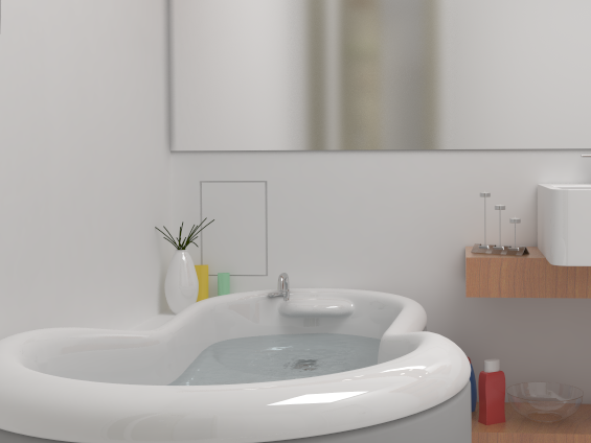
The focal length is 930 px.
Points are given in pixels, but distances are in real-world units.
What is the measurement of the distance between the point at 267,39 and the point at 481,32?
0.74 meters

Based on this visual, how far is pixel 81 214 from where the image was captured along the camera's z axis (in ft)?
8.42

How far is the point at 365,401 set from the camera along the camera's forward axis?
4.97 ft

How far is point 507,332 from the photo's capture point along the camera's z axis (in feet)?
10.4

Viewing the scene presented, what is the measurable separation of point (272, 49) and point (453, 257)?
956 millimetres

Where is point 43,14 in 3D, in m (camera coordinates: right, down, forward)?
(-0.62, -0.51, 2.33)

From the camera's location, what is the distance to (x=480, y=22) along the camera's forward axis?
3.09 metres

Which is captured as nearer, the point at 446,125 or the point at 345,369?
the point at 345,369

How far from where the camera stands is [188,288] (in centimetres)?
315

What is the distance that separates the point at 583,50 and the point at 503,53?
0.27m

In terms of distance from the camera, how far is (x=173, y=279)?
3154mm

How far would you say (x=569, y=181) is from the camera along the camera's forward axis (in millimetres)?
3083

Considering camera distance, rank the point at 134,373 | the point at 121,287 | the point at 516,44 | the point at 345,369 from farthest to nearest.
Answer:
1. the point at 516,44
2. the point at 121,287
3. the point at 345,369
4. the point at 134,373

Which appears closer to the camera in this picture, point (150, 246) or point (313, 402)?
point (313, 402)

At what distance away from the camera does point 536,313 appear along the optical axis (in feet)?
10.3

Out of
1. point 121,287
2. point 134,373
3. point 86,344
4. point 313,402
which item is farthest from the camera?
point 121,287

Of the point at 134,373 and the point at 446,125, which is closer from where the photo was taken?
the point at 134,373

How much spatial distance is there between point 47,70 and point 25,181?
299mm

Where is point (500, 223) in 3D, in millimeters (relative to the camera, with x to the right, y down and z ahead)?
(702, 6, 3133)

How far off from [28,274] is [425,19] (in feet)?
5.22

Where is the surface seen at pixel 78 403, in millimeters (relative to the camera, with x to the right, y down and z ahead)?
(-334, 283, 1491)

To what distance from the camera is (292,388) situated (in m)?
1.50

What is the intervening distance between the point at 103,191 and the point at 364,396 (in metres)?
1.42
